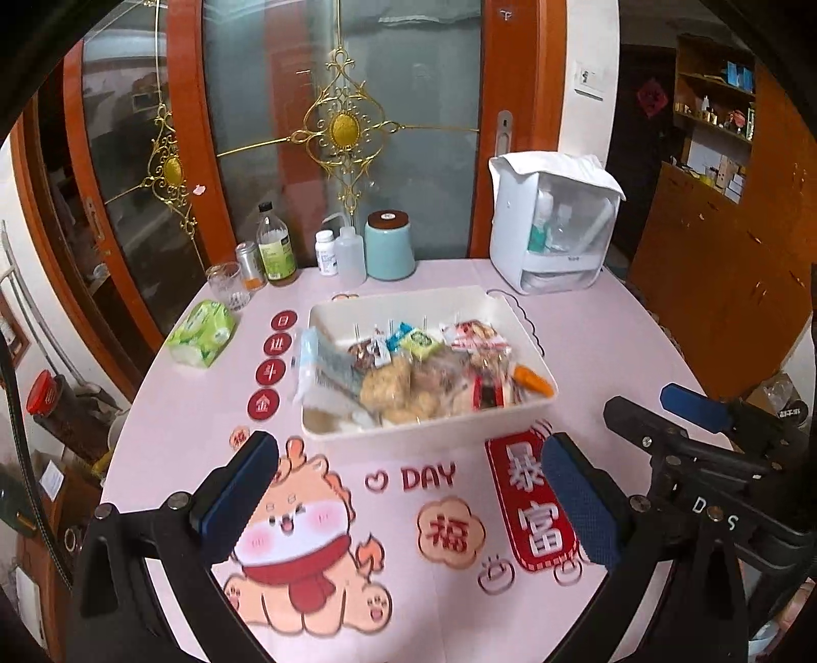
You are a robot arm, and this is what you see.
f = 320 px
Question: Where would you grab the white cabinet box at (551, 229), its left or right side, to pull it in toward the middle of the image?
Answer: left

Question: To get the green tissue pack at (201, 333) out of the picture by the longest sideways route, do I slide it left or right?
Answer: right

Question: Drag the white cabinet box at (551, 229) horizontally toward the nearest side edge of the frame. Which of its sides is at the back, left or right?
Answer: left

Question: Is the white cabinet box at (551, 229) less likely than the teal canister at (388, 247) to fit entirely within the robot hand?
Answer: yes

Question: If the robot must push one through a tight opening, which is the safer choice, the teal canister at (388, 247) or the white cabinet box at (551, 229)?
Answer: the teal canister

